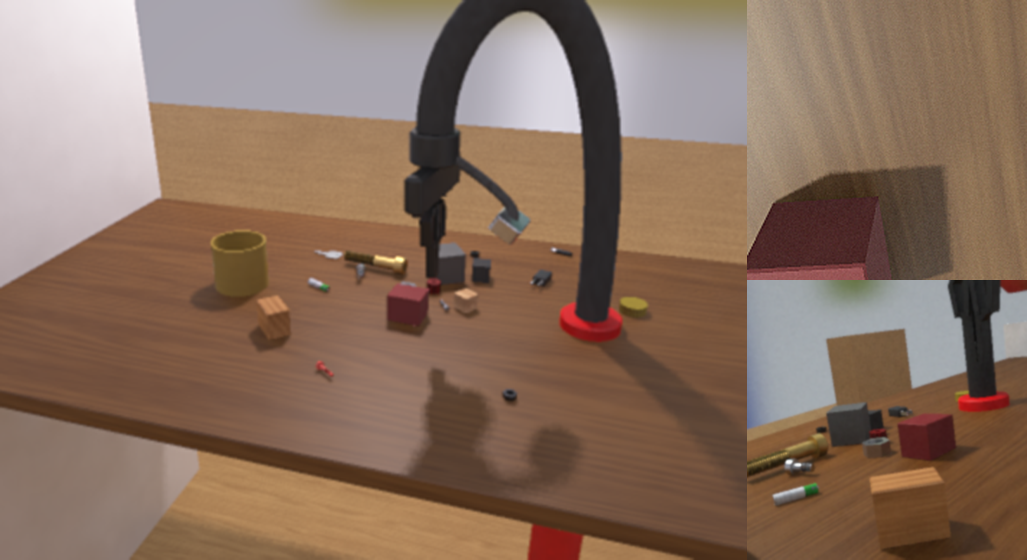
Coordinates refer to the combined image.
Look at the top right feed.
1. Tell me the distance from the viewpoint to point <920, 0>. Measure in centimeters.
18.5 centimeters
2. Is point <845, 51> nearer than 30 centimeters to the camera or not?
yep
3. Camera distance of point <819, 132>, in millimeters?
213 millimeters
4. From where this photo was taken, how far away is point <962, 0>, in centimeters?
18.4 centimeters
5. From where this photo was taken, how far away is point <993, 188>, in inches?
8.6 inches
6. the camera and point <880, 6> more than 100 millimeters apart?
yep
